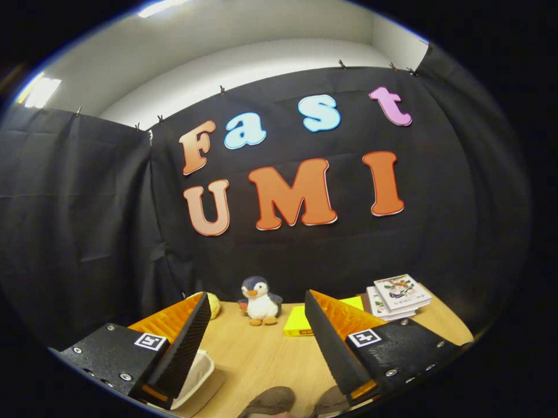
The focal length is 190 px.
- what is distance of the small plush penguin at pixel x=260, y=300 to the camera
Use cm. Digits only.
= 63.8
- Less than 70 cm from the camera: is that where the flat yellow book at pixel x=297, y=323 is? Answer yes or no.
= yes
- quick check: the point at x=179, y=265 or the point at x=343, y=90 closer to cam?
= point at x=343, y=90
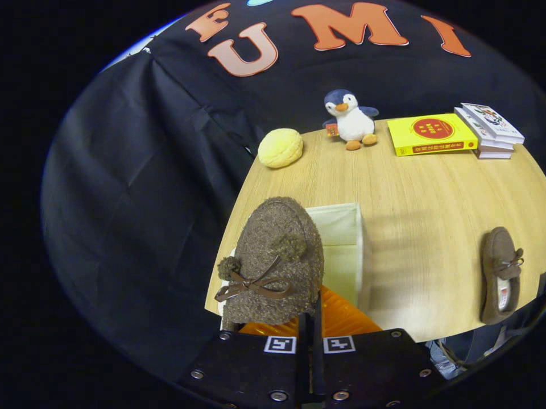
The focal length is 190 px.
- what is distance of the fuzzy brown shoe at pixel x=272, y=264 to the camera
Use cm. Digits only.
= 12.2
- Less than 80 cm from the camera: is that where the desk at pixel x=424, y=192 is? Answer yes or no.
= yes
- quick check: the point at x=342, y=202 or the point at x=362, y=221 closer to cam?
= point at x=362, y=221
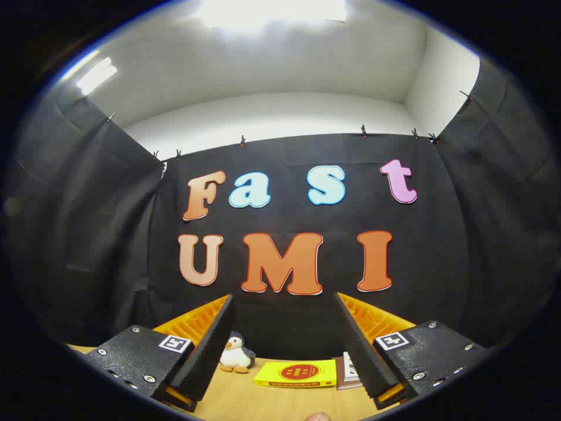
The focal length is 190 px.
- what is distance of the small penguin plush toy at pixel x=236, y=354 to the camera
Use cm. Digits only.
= 49.0
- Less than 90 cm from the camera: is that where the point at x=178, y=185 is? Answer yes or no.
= no
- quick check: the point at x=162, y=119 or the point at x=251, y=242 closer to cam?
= point at x=251, y=242
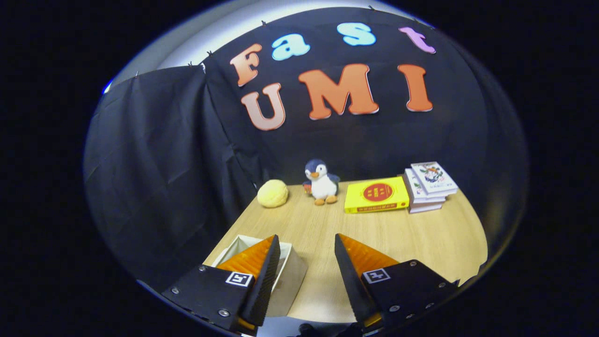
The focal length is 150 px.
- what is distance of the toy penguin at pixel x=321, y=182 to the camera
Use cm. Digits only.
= 70.9
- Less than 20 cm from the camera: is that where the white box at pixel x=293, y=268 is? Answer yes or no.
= no
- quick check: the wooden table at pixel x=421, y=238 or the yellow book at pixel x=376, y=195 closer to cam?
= wooden table
